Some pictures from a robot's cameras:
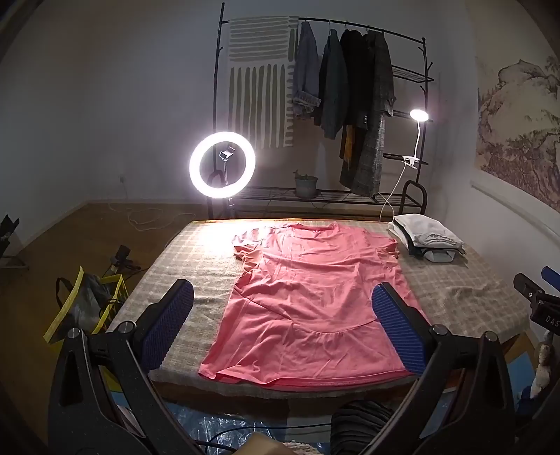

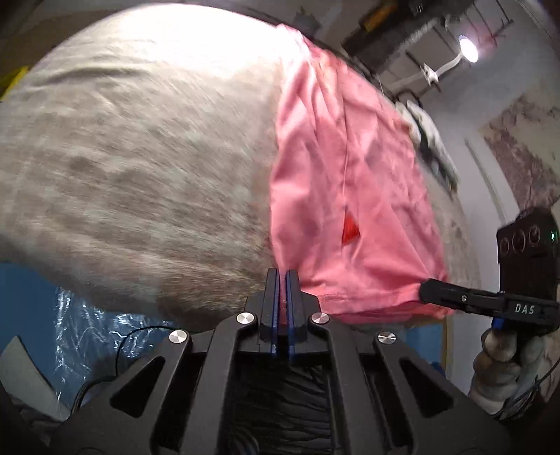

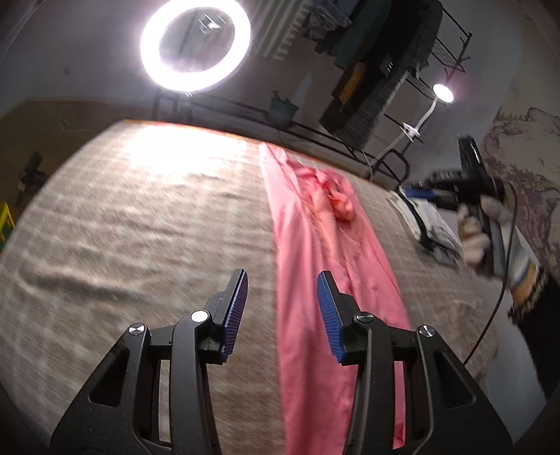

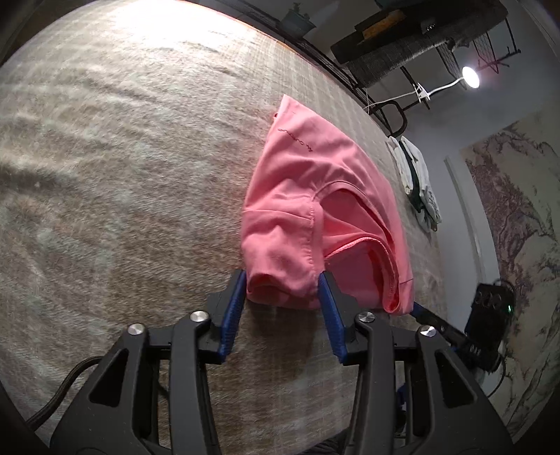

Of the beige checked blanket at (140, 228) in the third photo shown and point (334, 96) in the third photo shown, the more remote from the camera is point (334, 96) in the third photo shown.
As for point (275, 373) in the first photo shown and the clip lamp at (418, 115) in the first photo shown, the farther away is the clip lamp at (418, 115) in the first photo shown.
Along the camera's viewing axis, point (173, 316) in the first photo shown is 84 mm out.
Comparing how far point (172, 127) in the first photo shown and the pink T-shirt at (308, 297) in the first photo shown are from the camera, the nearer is the pink T-shirt at (308, 297) in the first photo shown.
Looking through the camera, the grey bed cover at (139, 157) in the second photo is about 129 mm away.
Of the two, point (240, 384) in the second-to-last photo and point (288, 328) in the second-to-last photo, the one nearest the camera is point (240, 384) in the second-to-last photo.
